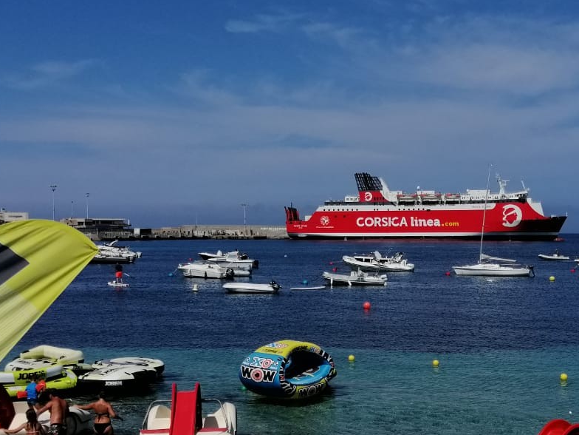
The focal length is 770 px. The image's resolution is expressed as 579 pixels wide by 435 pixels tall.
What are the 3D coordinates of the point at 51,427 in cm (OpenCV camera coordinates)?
(-592, 527, 1942)

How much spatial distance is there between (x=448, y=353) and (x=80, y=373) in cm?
1695

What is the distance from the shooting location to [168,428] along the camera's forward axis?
17078mm

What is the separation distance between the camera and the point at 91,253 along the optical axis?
4498 mm

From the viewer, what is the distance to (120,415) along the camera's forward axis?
23.3 meters

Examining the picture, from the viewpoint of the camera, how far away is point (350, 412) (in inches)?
921

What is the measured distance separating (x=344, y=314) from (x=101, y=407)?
109 ft

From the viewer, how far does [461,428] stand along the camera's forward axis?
2082cm

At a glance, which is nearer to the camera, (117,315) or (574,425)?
(574,425)

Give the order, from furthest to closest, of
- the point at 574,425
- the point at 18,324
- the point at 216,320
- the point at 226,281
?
the point at 226,281 > the point at 216,320 > the point at 574,425 > the point at 18,324

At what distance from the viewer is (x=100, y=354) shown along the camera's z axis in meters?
36.8

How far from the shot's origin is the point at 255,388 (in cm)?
2446

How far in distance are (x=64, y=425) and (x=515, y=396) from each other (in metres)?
14.7

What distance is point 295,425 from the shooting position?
2170 cm

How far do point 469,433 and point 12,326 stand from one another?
706 inches

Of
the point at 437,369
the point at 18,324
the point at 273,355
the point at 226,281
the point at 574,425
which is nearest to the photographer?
the point at 18,324

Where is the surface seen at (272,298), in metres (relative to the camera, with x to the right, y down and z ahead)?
(-1.31, 6.73, 63.20)

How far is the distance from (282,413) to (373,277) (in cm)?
5128

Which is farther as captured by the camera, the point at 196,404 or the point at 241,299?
the point at 241,299

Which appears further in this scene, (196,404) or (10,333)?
(196,404)

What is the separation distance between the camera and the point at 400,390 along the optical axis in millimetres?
26895

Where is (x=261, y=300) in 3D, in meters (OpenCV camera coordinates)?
(-2.22, 6.74, 61.65)

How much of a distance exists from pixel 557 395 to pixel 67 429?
16.1m
